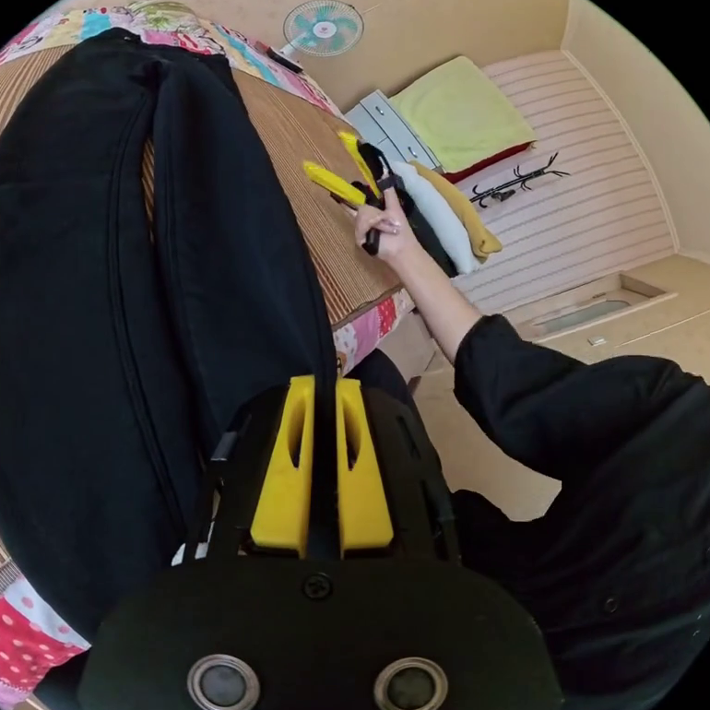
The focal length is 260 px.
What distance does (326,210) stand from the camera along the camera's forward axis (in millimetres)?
428

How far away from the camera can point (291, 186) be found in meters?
0.37

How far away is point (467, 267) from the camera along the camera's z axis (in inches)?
24.71

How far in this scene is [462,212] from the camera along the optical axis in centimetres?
58.9

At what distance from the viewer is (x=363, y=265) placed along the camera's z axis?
0.45 metres

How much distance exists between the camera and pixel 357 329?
1.227ft

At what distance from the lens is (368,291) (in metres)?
0.42

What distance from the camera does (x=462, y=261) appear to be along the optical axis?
61.5cm

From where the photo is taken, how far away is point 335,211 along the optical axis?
1.488 ft
